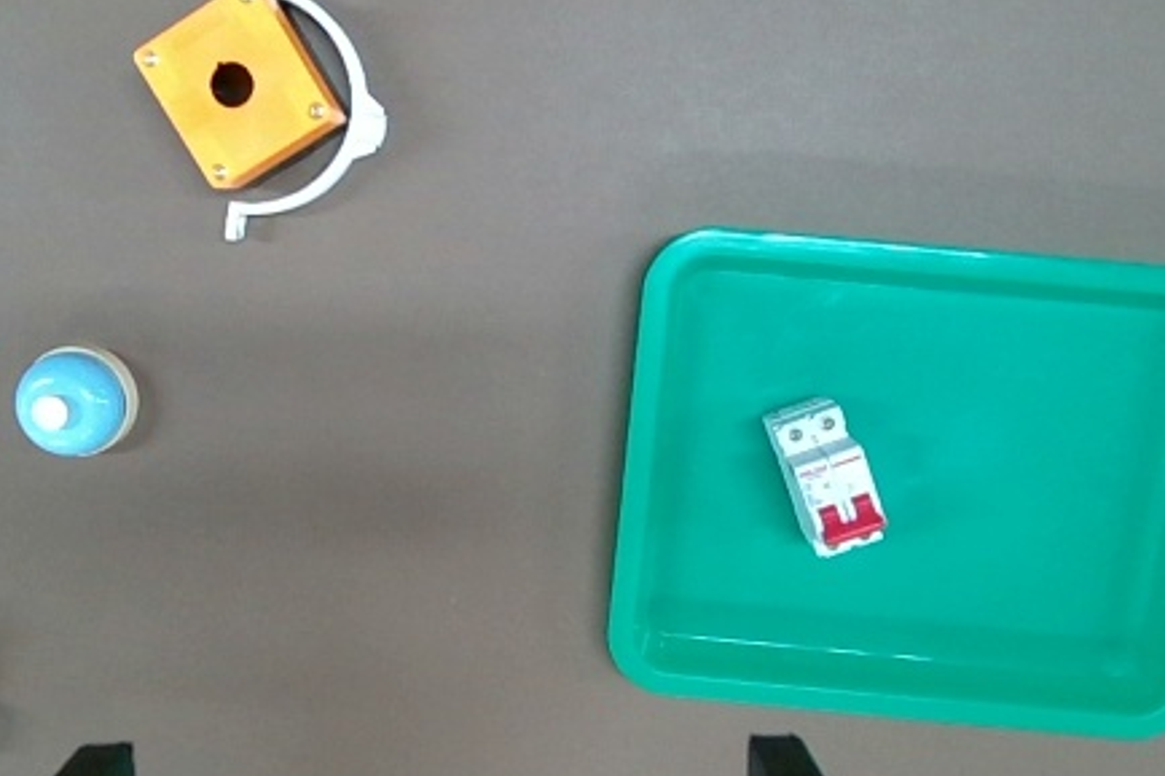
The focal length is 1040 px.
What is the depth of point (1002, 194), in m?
0.55
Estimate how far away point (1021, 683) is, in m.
0.59
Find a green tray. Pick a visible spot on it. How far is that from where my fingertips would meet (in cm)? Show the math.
Where the fingertips would meet: at (442, 758), depth ≈ 16.4 cm
Green tray: at (1056, 414), depth ≈ 57.2 cm
Forward = object depth − fingertip depth = 57.2 − 16.4 = 40.8 cm
Right of the fingertips ≈ 31.3 cm
Down from the fingertips ≈ -4.1 cm
Straight-line distance = √(forward² + right² + down²) = √(40.8² + 31.3² + (-4.1)²) = 51.6 cm
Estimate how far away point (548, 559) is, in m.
0.60
